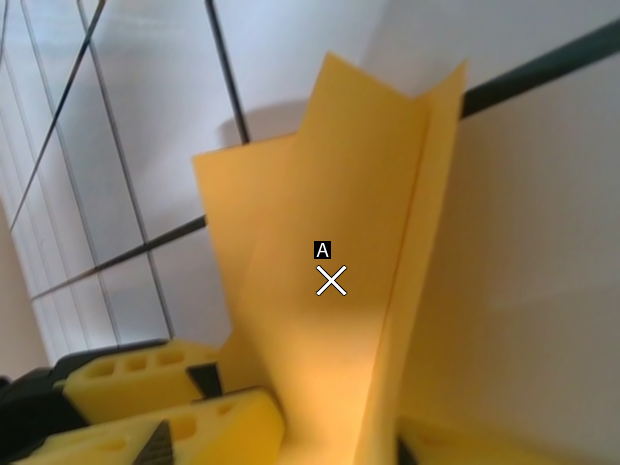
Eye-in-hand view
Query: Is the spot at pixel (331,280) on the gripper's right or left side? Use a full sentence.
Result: To line up with the spot at pixel (331,280), the gripper must shift right.
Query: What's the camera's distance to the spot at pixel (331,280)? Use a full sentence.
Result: The range from the camera to the spot at pixel (331,280) is 10.1 cm.
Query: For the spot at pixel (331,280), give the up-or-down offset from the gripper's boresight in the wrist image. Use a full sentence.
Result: The TCP, moving up or down in the tool frame to center on the spot at pixel (331,280), needs to go 2.6 cm up.
